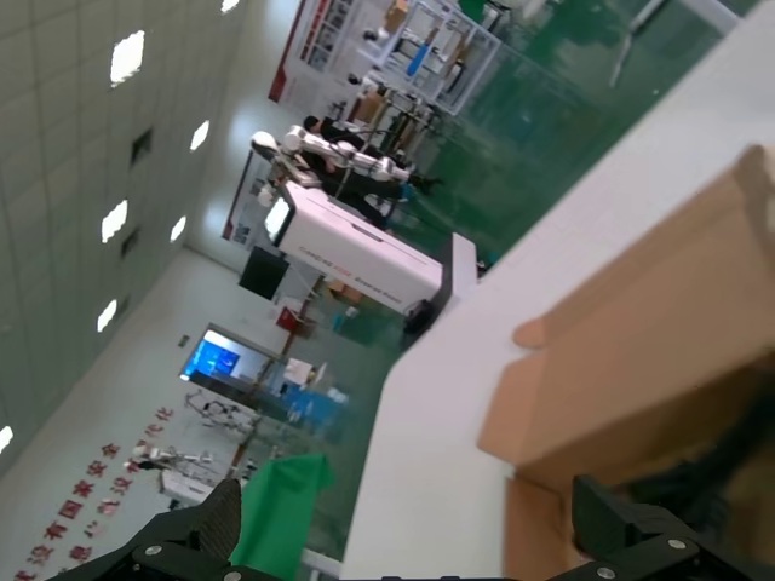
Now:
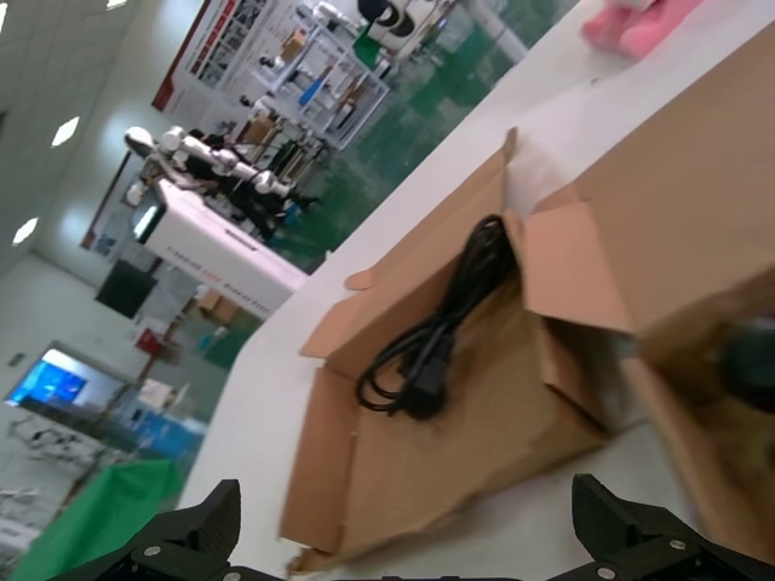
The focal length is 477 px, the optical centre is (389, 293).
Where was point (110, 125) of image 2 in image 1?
[235, 123]
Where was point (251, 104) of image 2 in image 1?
[359, 81]
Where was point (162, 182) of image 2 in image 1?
[289, 184]
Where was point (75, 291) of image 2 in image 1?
[222, 277]
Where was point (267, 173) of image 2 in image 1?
[385, 160]
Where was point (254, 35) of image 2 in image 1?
[356, 10]
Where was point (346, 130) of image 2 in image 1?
[458, 92]
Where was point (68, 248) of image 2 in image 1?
[212, 240]
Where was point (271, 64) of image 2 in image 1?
[375, 37]
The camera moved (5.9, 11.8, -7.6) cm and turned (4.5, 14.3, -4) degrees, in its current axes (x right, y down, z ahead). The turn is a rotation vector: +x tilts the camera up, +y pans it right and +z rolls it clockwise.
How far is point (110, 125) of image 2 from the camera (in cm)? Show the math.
Match in image 1: (235, 123)
Lens distortion: small
Without the rotation = (235, 123) rotated by (-4.5, -14.3, 4) degrees = (108, 131)
Parallax in y = 131 − 125 = 6 px, too small to triangulate
Depth ≈ 645.0 cm
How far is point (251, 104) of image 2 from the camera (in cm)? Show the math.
Match in image 1: (359, 81)
Lens distortion: small
Without the rotation = (359, 81) rotated by (-4.5, -14.3, 4) degrees = (252, 111)
Parallax in y = 111 − 104 = 7 px, too small to triangulate
Depth ≈ 637.5 cm
